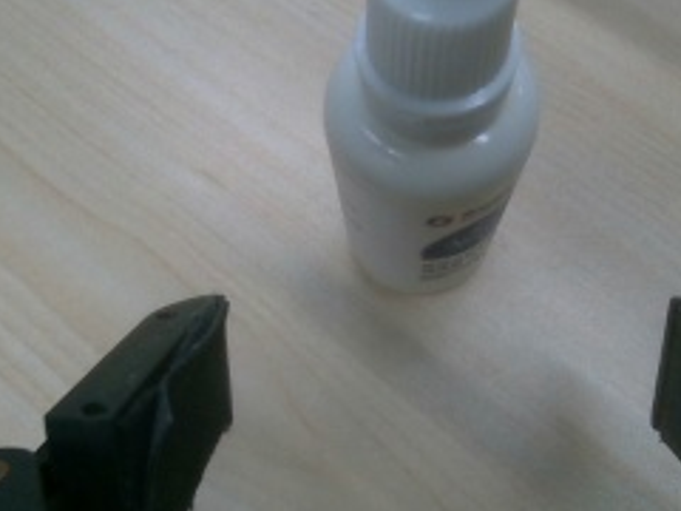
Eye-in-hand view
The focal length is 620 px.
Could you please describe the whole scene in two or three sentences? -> A white bottle with a ribbed cap and a printed label stands upright on a light wood-grain surface. Two dark gripper fingers reach in from the left and right edges of the view. The picture is a little blurry, and no other objects are visible on the surface.
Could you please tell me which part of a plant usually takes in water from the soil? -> The roots usually take in water from the soil.
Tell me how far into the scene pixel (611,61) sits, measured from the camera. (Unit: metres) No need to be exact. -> 0.14
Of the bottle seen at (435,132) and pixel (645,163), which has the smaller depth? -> bottle seen at (435,132)
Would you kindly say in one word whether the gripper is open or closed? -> Open
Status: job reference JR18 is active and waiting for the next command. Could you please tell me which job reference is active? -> The active job reference is JR18.
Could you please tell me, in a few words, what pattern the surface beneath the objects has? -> Light wood grain
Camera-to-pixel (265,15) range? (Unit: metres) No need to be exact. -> 0.15
